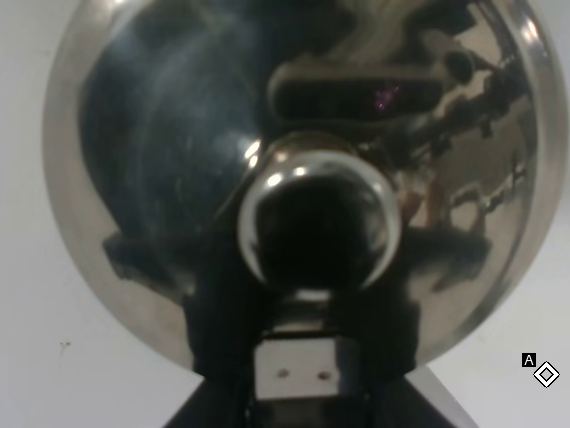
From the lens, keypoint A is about twenty-five centimetres away.
